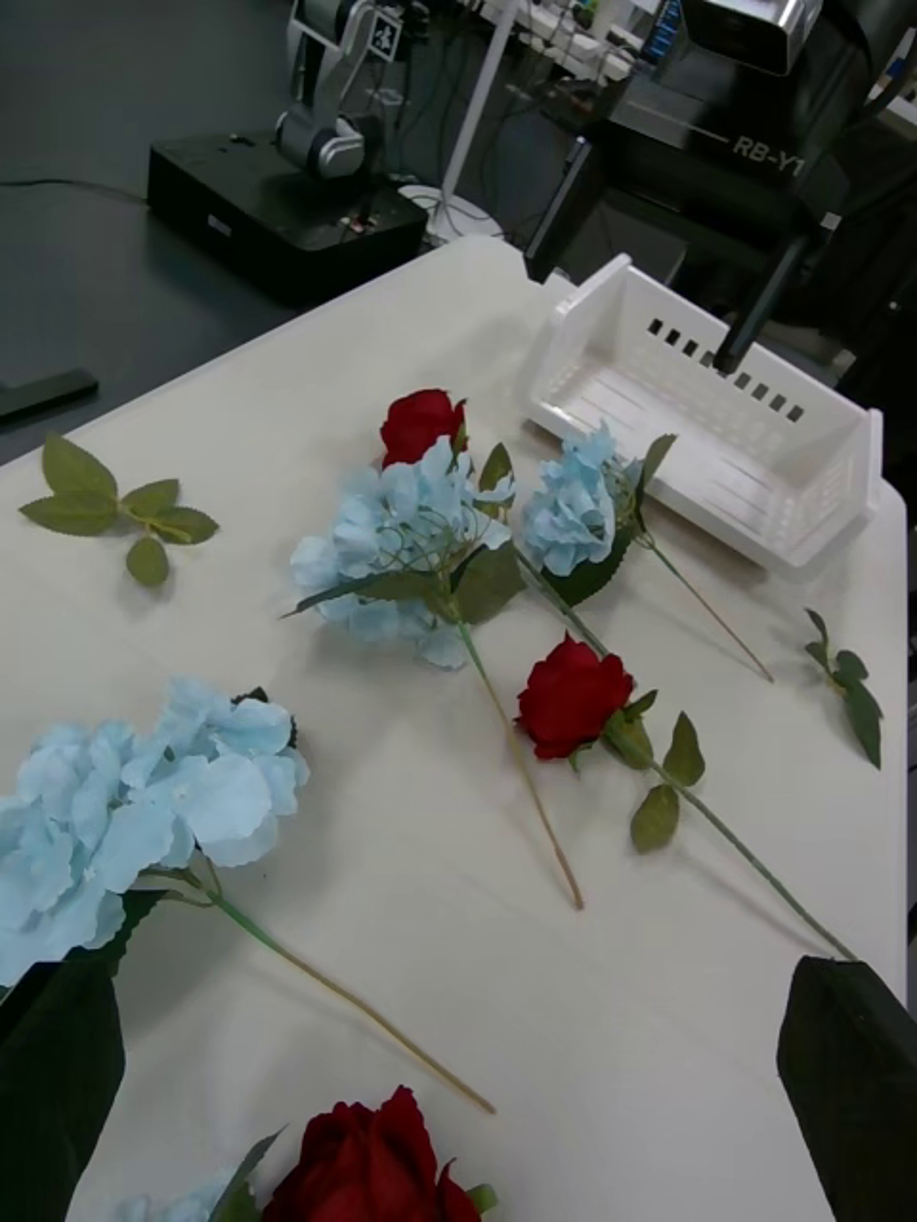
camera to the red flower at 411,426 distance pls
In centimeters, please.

About 62.5 cm

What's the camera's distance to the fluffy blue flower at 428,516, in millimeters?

About 495 mm

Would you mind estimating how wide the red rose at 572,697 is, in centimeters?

About 6.0 cm

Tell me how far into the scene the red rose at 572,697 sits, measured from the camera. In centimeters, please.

About 49.6 cm

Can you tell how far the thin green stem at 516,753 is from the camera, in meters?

About 0.522 m

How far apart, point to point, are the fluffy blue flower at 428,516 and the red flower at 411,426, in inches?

About 6.3 in

